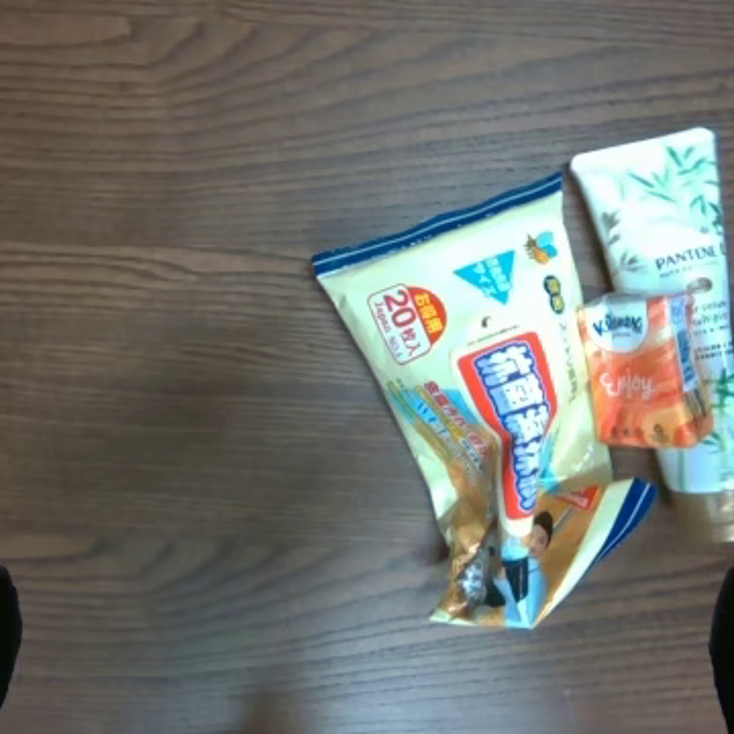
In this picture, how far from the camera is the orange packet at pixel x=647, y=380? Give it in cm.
32.9

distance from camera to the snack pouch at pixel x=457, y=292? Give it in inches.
12.8

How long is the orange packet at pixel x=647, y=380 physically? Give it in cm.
7.7

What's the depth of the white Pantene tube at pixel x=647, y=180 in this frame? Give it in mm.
344

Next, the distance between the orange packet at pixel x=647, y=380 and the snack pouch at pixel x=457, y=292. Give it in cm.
10.5

